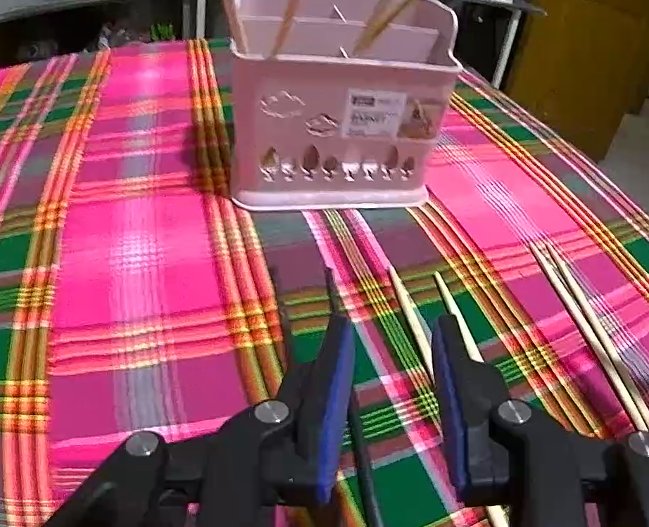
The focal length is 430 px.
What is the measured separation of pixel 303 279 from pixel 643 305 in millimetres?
248

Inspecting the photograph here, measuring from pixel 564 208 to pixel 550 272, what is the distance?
92 mm

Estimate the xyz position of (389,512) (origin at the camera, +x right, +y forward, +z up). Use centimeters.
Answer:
(2.4, 16.5, -10.9)

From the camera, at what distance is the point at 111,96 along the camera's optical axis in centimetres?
40.1

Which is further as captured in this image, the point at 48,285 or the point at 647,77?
the point at 647,77

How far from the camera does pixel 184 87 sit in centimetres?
42.4

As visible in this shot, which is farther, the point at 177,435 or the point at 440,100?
the point at 440,100

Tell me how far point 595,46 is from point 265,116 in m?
1.76

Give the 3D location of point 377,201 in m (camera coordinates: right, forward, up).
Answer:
(0.038, 0.307, 0.044)

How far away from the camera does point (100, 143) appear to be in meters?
0.34

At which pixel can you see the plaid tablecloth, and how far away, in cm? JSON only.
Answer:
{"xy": [45, 184], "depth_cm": 29.0}

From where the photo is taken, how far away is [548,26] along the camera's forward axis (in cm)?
124.7

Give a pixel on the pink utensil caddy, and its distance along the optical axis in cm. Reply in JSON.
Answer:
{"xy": [341, 128], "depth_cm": 26.4}

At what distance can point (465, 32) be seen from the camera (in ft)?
4.90

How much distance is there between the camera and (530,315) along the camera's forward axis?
0.25 m

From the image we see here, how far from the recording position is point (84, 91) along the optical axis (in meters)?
0.41

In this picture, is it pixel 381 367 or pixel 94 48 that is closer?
pixel 381 367

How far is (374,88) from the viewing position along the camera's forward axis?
0.24 meters

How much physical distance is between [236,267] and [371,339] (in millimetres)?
91
